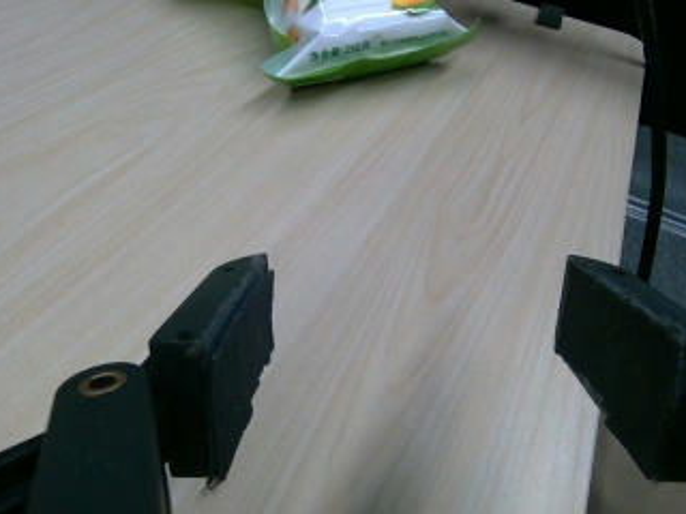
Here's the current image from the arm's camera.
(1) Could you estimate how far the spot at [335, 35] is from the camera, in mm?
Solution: 264 mm.
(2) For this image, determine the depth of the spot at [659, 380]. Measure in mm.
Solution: 69 mm.
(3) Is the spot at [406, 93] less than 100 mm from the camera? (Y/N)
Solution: N.
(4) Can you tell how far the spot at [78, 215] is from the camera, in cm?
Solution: 20.2 cm.
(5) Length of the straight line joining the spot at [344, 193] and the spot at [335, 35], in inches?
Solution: 4.2 in.
